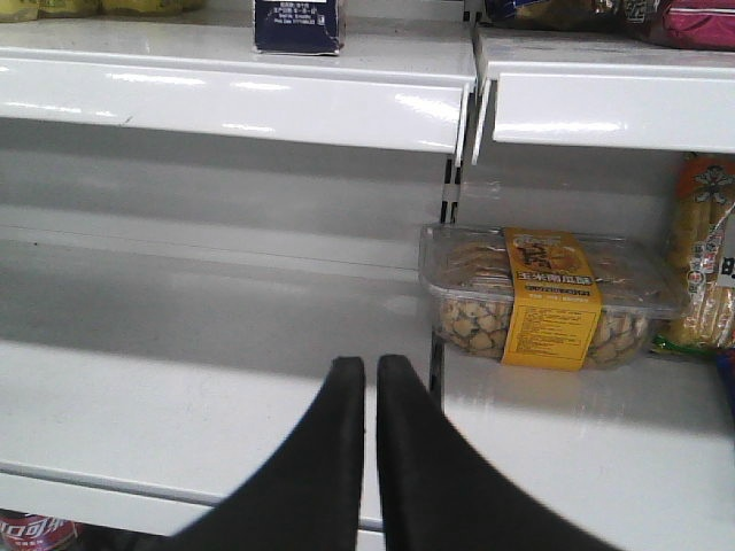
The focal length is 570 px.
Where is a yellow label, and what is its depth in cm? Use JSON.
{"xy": [547, 296], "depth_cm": 50.0}
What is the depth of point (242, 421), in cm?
48.2
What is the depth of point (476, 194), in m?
0.64
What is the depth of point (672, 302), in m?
0.51
